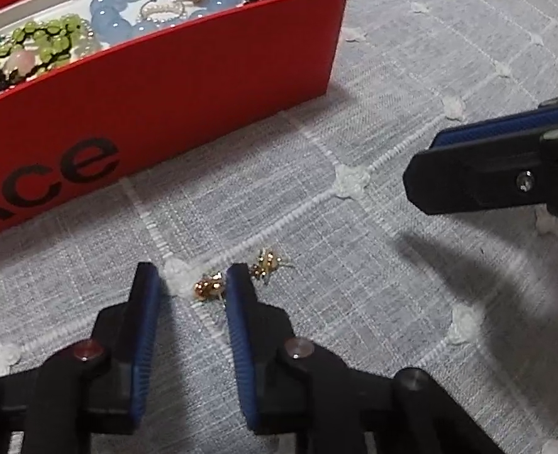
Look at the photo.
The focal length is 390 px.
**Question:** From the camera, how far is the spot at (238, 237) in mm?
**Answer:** 133

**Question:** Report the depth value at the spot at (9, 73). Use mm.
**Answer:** 107

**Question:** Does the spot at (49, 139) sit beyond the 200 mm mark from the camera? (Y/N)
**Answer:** N

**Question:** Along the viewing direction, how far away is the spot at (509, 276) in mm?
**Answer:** 133

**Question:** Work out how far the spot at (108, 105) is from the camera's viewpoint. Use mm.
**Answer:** 105

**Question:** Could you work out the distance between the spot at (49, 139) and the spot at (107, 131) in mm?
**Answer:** 20

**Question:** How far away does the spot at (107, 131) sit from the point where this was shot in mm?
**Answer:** 114

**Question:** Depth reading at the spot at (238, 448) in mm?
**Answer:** 101

